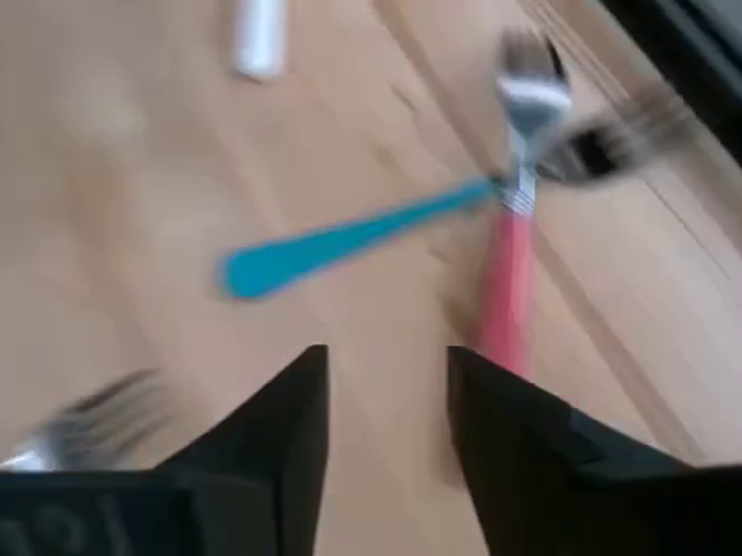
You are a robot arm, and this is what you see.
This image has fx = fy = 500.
In this frame rotated by 180 degrees, is the teal fork at x=353, y=238 to the left or right of the red fork at x=507, y=286?
Answer: Right.
If the arm was aimed at the teal fork at x=353, y=238 but stopped at the red fork at x=507, y=286, on which side of its target did it miss, left or right?
Answer: Right.
